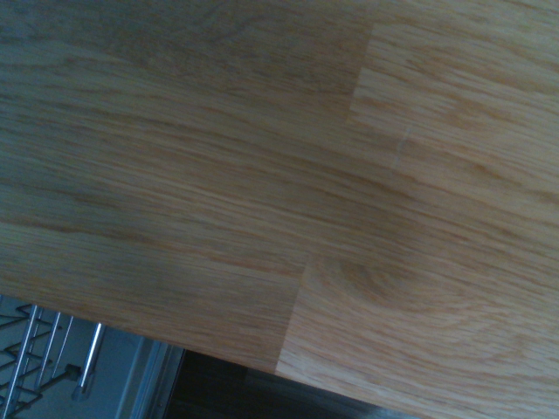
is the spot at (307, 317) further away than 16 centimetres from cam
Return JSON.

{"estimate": true}

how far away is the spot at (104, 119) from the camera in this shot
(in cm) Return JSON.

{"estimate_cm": 22.4}

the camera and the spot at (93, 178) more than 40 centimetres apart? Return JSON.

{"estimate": false}

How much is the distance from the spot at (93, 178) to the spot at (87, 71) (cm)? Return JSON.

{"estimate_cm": 4.5}

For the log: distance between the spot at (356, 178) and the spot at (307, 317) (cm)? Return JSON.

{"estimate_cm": 6.2}

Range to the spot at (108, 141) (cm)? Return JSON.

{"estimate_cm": 22.4}

